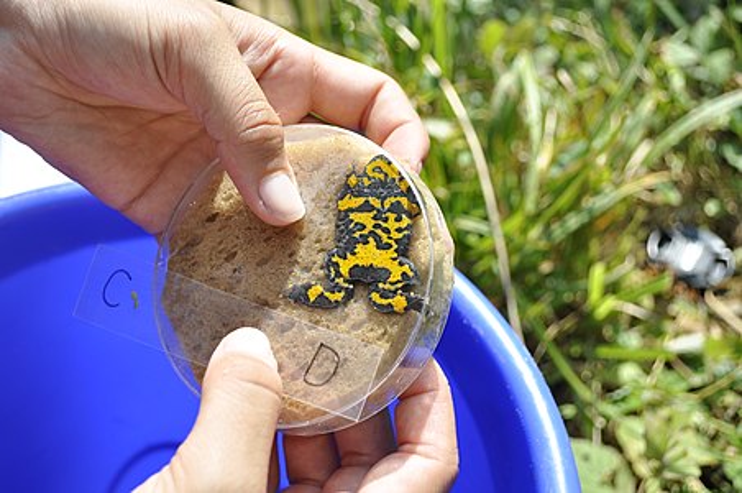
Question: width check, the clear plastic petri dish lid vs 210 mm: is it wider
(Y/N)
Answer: N

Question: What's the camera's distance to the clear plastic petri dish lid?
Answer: ~407 mm

